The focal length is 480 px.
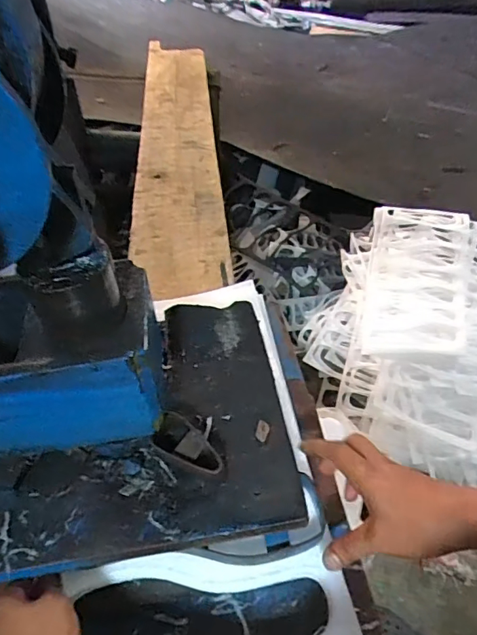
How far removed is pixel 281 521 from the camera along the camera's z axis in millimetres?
396

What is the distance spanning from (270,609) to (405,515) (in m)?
0.185

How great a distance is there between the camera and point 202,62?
4.831 ft

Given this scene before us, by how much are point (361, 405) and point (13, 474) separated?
1.048 metres

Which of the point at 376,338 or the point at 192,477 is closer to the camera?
the point at 192,477

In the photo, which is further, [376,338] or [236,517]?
[376,338]

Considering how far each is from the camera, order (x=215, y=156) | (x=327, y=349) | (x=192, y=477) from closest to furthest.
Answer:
(x=192, y=477)
(x=215, y=156)
(x=327, y=349)

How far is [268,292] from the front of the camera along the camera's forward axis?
1.573 m

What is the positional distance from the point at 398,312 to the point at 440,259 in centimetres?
25.1

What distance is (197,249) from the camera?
32.50 inches

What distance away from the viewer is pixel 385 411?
1257 millimetres

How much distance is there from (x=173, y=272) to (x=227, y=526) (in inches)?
18.55

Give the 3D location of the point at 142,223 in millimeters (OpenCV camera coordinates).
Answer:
(-178, -174, 887)

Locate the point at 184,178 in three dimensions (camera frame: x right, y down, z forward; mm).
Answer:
(-113, -291, 1000)

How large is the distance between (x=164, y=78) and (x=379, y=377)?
3.434 feet

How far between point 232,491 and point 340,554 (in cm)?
10.8

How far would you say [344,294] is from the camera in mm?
1544

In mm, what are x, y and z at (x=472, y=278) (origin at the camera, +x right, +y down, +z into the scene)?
(688, -115, 1408)

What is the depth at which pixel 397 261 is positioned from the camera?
1458 mm

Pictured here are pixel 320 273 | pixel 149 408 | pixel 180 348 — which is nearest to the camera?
pixel 149 408

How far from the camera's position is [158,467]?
0.431 m

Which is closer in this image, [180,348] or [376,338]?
[180,348]

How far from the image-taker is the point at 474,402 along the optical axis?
1.239 metres
